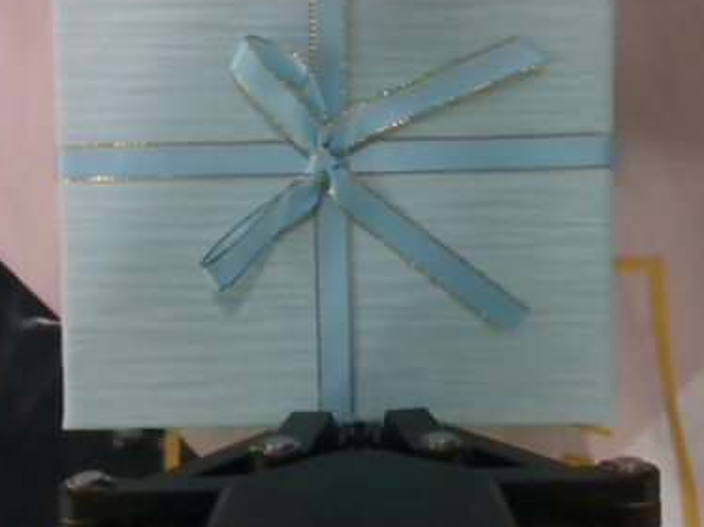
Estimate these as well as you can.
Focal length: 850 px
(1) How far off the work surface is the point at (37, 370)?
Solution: ~0.0 centimetres.
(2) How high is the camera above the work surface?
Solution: ~29.9 centimetres.
